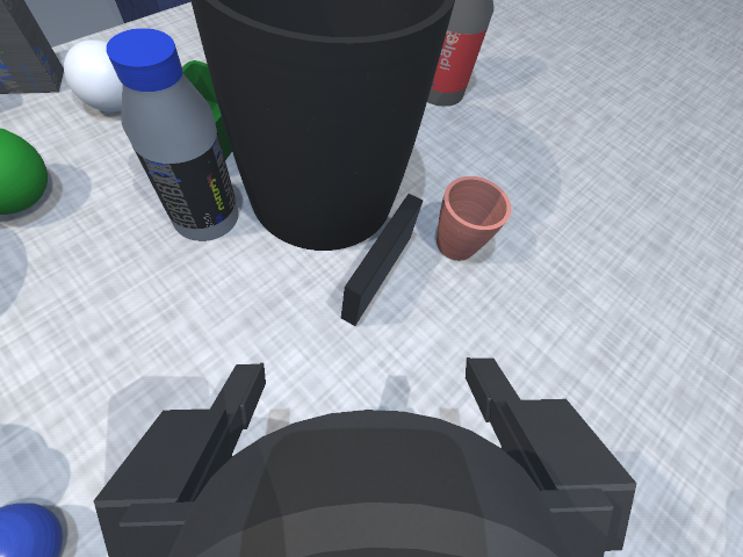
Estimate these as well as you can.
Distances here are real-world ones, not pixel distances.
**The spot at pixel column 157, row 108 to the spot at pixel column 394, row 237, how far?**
14.4 centimeters

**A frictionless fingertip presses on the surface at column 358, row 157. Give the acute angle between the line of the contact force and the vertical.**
89°

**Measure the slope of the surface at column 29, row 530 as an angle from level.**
52°

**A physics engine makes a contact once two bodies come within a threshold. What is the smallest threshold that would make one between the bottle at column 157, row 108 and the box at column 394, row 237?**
10.4 centimeters

